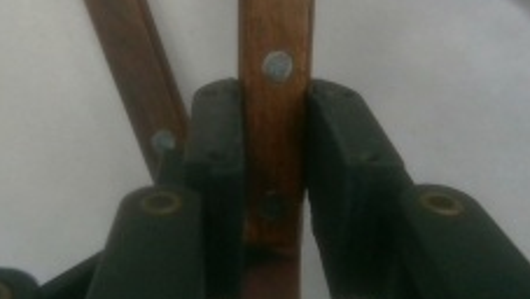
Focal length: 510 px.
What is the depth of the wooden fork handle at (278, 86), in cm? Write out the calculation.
Real size: about 1.1 cm
Edges: (241, 86), (307, 86)
Size in pixels = 307 - 241 = 66 px
Distance from the camera = focal length * real size / size in pixels = 510 * 1.1 / 66 = 8.5 cm
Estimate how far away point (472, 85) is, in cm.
13.6
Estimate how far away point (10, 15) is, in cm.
14.5
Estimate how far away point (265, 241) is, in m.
0.089
